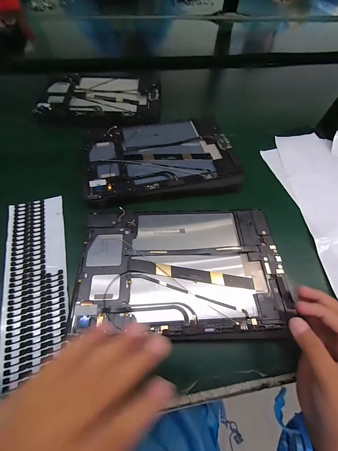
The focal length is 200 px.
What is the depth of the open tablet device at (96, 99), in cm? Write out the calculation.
Opposite edges: (36, 103), (160, 105)
Physical size ≈ 26.1 cm
Size in pixels = √((160 - 36)² + (105 - 103)²) = 124 px
Depth = focal length · physical size / size in pixels = 200 · 26.1 / 124 = 42.1 cm
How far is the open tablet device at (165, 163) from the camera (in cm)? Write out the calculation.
Opposite edges: (86, 186), (240, 166)
Physical size ≈ 25.8 cm
Size in pixels = √((240 - 86)² + (186 - 166)²) = 155 px
Depth = focal length · physical size / size in pixels = 200 · 25.8 / 155 = 33.3 cm
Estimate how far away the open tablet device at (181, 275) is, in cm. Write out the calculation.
Opposite edges: (73, 295), (293, 298)
Physical size ≈ 26.5 cm
Size in pixels = √((293 - 73)² + (298 - 295)²) = 220 px
Depth = focal length · physical size / size in pixels = 200 · 26.5 / 220 = 24.1 cm
